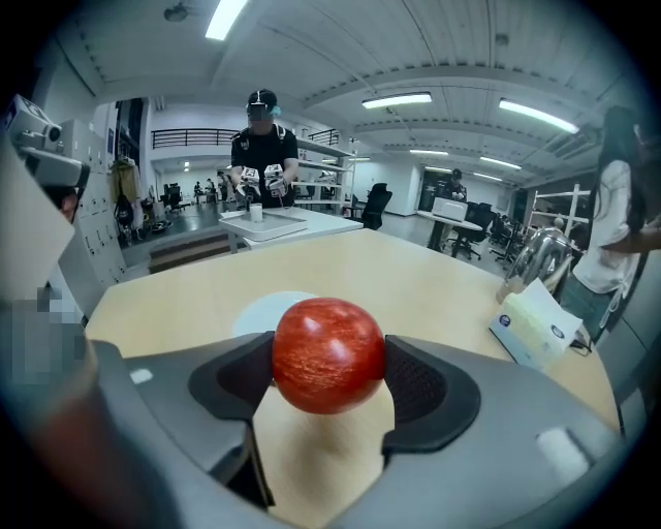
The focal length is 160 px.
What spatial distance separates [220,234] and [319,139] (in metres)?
6.769

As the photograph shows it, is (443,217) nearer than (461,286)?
No

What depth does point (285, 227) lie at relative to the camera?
0.554 m

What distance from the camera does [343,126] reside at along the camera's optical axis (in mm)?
3361

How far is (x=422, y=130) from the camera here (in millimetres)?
2975

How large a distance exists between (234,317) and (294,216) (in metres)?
0.778

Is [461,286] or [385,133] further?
[385,133]

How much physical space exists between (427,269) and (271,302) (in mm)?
408

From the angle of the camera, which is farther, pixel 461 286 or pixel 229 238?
pixel 229 238

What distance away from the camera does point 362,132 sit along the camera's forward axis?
368.7 cm

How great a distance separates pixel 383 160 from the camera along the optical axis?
533.0 cm

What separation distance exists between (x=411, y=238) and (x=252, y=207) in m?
3.721

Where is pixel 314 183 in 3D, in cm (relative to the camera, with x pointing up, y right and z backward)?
(148.9, -34.8, -297.7)

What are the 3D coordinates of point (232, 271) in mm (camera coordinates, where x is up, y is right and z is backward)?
(-34, -237, -337)

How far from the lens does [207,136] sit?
451.0cm

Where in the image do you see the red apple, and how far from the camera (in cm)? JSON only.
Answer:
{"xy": [328, 353], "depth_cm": 6.7}

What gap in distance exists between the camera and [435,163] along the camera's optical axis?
4.678 metres

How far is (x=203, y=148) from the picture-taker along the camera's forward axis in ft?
15.281
